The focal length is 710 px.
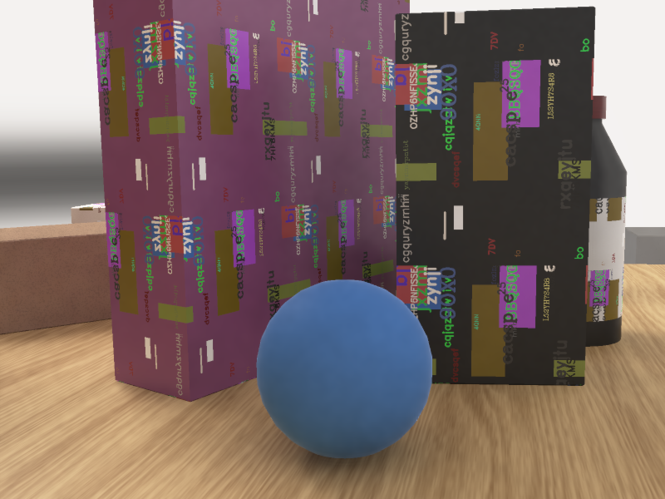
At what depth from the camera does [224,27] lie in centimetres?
33.5

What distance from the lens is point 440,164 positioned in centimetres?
34.0

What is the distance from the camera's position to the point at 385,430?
0.810 ft

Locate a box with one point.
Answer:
(495, 190)

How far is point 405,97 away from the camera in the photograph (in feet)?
1.106

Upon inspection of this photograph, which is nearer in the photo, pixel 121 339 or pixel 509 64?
pixel 509 64

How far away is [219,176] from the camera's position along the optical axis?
1.110 feet

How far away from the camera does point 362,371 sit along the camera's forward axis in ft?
0.783

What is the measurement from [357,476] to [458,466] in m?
0.038

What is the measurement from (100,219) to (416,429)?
431mm

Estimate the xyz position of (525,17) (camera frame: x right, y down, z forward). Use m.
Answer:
(0.089, -0.106, 0.327)

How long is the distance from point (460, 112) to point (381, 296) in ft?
0.395

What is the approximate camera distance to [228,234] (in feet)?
1.134

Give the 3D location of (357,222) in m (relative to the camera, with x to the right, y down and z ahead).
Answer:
(0.015, -0.016, 0.432)

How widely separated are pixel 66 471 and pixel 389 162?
27.2cm

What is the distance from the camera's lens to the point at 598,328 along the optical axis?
0.417 metres

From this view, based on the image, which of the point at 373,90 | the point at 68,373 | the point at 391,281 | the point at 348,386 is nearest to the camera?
the point at 348,386

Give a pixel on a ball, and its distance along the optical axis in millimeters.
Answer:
(344, 368), 238 millimeters
